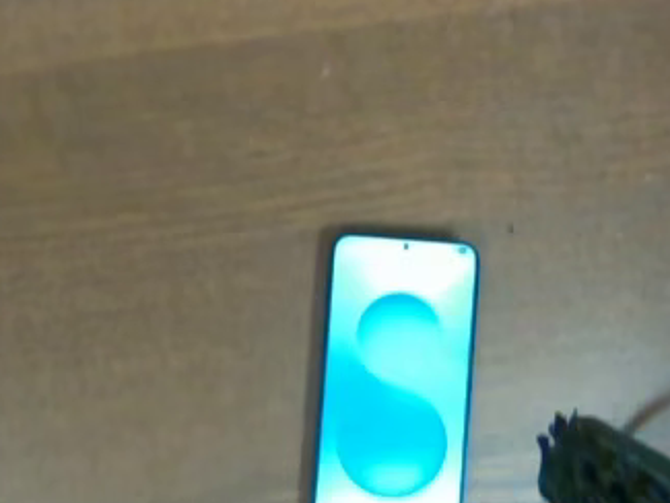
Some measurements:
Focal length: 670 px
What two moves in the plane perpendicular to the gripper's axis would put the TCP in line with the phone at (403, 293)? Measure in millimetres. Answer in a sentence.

You'd move 78 millimetres to the right and 117 millimetres down.

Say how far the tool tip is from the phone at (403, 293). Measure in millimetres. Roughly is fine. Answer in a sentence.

I estimate 259 millimetres.

